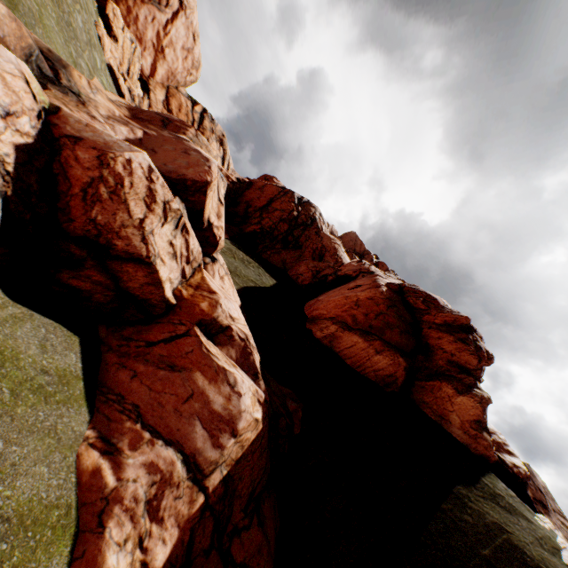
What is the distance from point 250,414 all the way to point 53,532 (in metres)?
5.31

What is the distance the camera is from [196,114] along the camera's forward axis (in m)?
54.5

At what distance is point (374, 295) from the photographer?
20844 mm

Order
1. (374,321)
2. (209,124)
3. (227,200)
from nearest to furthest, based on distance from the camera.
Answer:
(374,321)
(227,200)
(209,124)

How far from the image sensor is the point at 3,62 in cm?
736

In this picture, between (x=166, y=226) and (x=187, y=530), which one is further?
(x=166, y=226)

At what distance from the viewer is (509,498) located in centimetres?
1337

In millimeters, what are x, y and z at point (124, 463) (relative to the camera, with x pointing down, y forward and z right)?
(4360, 6891, -3865)

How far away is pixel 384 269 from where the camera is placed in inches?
2753

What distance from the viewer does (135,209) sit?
9219mm

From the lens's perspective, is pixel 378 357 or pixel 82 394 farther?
pixel 378 357

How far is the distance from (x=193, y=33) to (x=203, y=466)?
62.4 meters

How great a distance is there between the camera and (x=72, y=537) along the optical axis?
5648 mm

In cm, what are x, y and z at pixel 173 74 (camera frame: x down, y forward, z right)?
(-3638, 4922, -1915)

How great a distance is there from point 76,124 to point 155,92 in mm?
49185

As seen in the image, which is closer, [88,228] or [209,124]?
[88,228]

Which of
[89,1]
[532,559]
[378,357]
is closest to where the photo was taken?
[532,559]

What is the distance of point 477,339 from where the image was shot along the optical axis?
20.2 meters

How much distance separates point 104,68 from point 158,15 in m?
28.1

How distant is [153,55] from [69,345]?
5450 centimetres

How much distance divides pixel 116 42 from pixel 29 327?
37.8 m

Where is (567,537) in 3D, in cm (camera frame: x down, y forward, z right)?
(1260, 1412, 1410)

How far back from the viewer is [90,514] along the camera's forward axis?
6.04 meters
